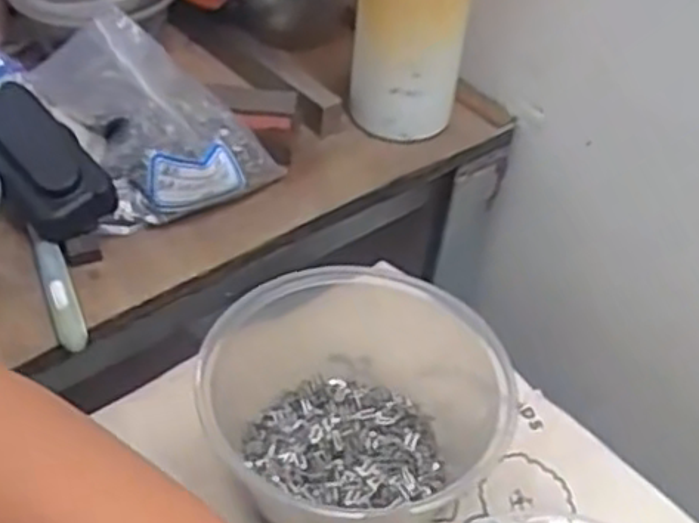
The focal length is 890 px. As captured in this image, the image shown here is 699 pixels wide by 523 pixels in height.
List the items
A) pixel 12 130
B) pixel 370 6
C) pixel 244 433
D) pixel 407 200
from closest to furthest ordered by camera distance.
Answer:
1. pixel 244 433
2. pixel 12 130
3. pixel 370 6
4. pixel 407 200

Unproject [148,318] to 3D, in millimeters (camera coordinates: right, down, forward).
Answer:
(-117, 33, 512)

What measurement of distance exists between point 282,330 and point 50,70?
209mm

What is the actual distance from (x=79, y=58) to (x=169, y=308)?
0.506 feet

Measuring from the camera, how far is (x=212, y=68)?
2.200ft

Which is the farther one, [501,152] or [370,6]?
[501,152]

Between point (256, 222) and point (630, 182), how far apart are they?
0.252 metres

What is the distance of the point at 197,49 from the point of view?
25.94 inches

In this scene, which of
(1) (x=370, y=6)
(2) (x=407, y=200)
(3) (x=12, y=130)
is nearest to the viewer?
(3) (x=12, y=130)

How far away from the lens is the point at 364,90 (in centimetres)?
59.7

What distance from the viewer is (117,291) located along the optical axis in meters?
0.485

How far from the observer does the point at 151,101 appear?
507 millimetres

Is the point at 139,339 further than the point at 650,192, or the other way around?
the point at 650,192

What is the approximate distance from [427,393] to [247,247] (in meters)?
0.138

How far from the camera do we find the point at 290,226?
541 mm

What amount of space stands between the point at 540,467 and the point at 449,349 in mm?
83

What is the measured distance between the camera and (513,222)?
2.155ft

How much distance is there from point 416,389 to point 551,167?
20.2cm

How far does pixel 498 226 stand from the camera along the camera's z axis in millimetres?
666

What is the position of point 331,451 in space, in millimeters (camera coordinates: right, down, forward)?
(-9, 94, 435)

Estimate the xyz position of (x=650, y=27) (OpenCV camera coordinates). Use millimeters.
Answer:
(192, -149, 574)

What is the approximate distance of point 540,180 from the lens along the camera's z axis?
0.636 metres
